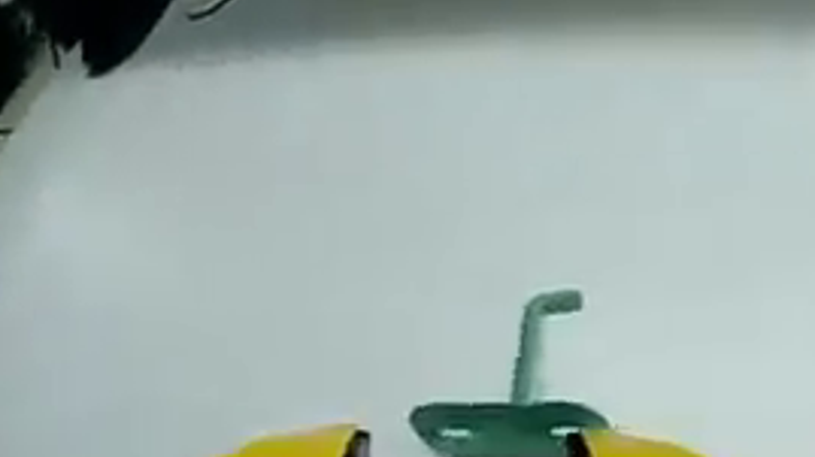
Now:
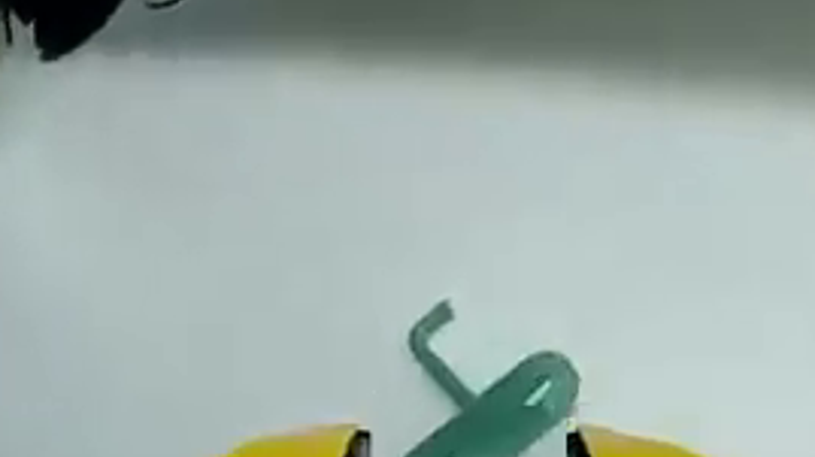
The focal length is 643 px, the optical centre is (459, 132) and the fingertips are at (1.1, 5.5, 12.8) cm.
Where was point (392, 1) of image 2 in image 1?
out of view
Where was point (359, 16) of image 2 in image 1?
[384, 5]
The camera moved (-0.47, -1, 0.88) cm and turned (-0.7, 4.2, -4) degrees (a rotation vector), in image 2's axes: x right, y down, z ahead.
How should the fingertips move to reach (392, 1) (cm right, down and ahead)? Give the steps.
In image 1: out of view, so can't triangulate
Depth ≈ 25.6 cm
Right of the camera = (x − centre x) × depth / focal length = (392 − 459) × 25.6 / 643 = -2.7 cm
Down from the camera = (y − centre y) × depth / focal length = (1 − 132) × 25.6 / 643 = -5.2 cm
From the fingertips = (right, down, depth) − fingertips = (-2.7, -5.2, 25.6) − (1.1, 5.5, 12.8) = (-3.8, -10.7, 12.8) cm
Would closing now pinch that exact spot? no
